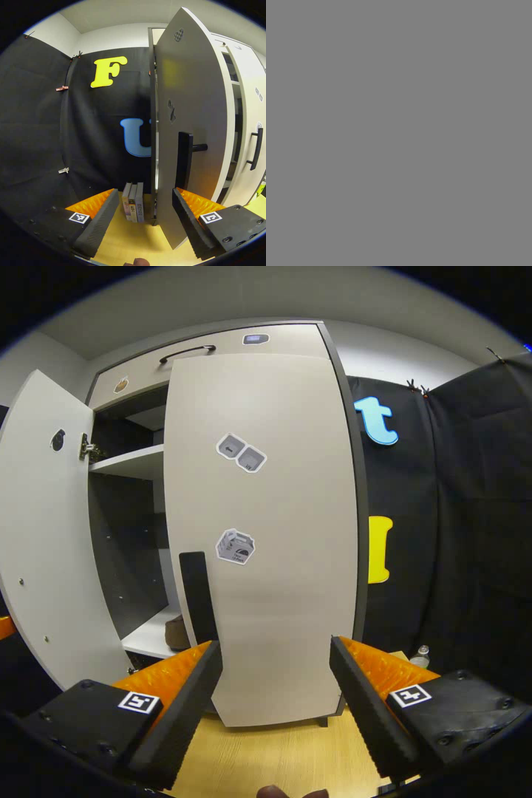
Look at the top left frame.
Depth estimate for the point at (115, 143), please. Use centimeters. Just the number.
90.8

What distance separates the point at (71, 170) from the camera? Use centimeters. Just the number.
83.8

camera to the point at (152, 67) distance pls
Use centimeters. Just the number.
33.7

